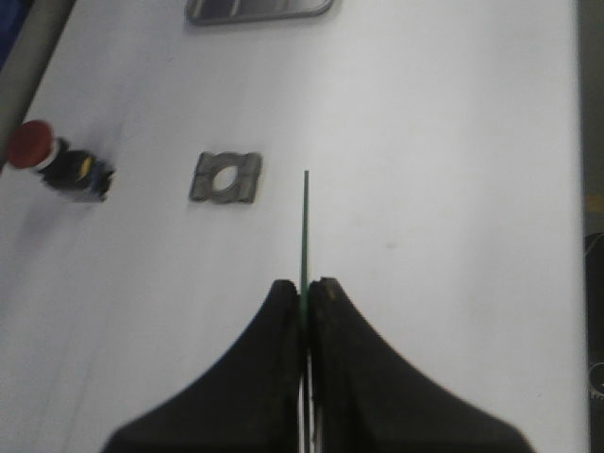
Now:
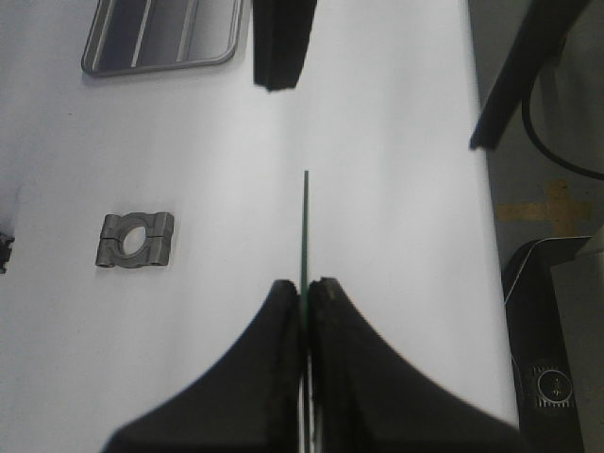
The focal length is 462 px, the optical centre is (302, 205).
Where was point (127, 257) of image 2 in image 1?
[218, 192]
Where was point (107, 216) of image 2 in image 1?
[202, 154]
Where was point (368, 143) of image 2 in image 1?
[464, 100]
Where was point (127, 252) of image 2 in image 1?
[218, 188]
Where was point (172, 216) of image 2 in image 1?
[260, 158]
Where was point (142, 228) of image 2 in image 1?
[233, 168]
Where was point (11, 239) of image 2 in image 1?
[112, 170]
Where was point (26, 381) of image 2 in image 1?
[121, 296]
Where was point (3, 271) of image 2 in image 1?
[102, 199]
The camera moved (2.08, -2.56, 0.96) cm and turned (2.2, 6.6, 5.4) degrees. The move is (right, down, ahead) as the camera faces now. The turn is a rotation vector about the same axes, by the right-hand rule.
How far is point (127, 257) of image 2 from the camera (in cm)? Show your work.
Same point in image 1: (218, 192)
Lens distortion: small
Without the rotation = (218, 192) rotated by (-2.2, -6.6, -5.4) degrees = (162, 220)
Parallax in y = 220 - 257 = -37 px
Pixels from centre = 220 - 205 = 15 px
Depth = (focal length * move down - pixels from centre * move ahead) / parallax = (462 * (-2.56) - 15 * 0.96) / (-37) = (-1182.72 - 14.4) / (-37) = -1197.12 / (-37) = 32.4 cm
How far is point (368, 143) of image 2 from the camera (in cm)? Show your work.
Same point in image 1: (464, 100)
Lens distortion: small
Without the rotation = (464, 100) rotated by (-2.2, -6.6, -5.4) degrees = (396, 110)
Parallax in y = 110 - 143 = -33 px
Pixels from centre = 110 - 205 = -95 px
Depth = (focal length * move down - pixels from centre * move ahead) / parallax = (462 * (-2.56) - (-95) * 0.96) / (-33) = (-1182.72 - (-91.2)) / (-33) = -1091.52 / (-33) = 33.1 cm
